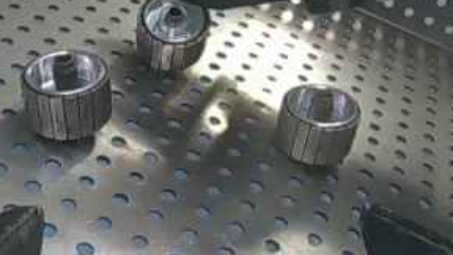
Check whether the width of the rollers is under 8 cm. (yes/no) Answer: Yes.
